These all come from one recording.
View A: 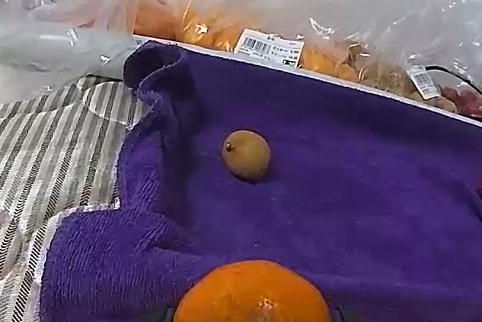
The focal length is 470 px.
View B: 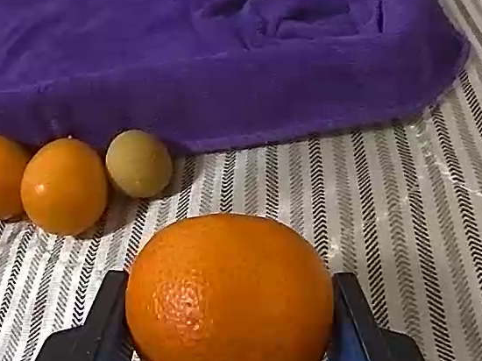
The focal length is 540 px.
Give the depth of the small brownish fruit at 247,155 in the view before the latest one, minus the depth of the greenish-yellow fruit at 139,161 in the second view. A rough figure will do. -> 3in
